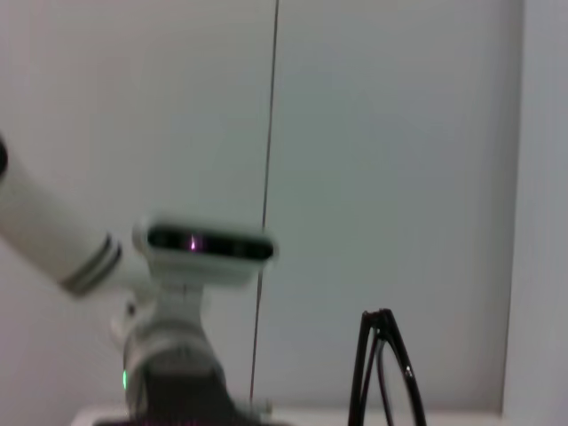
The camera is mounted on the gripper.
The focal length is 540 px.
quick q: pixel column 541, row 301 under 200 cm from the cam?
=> Yes.
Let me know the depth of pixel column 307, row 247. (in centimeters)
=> 75.1 cm.
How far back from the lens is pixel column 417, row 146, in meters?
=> 0.764 m.
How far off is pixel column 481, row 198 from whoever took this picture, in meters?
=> 0.792 m.
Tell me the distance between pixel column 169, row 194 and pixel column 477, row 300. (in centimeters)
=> 47.7 cm.
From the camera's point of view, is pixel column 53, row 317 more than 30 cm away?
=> Yes.
